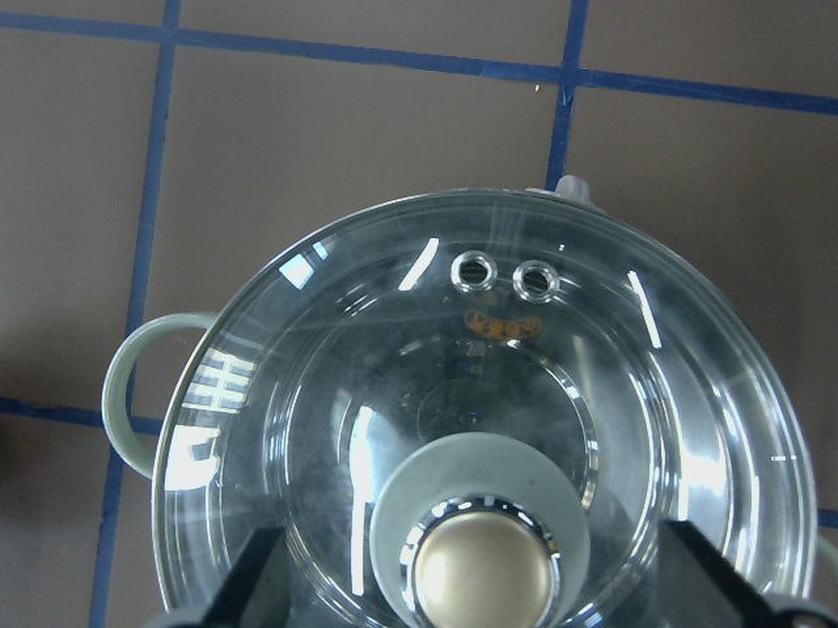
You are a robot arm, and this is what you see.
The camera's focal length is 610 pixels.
Report the horizontal and vertical correction that brings the gripper in line with the beige knob. Answer in a sentence.
To point right at the beige knob, I need to shift 0.1 inches right and 0.3 inches down.

